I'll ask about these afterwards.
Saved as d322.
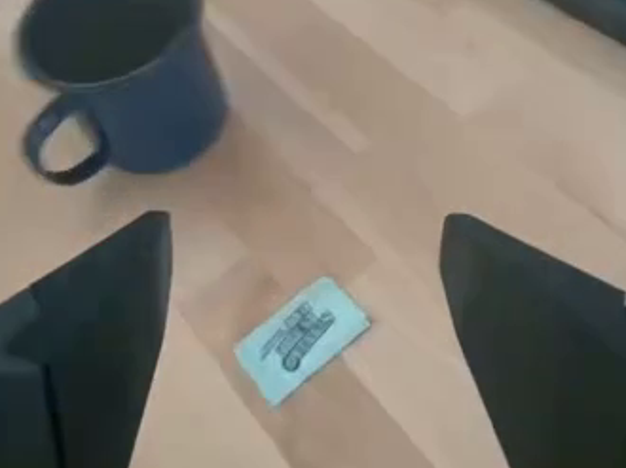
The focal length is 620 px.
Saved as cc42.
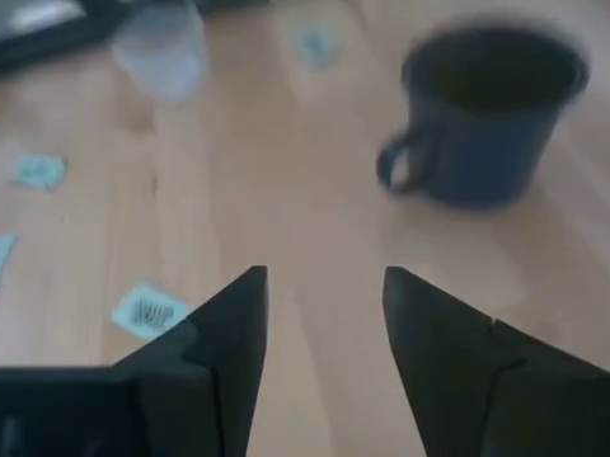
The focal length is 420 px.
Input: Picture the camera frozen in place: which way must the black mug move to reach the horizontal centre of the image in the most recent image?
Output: left
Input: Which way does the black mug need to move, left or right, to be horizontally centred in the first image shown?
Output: right
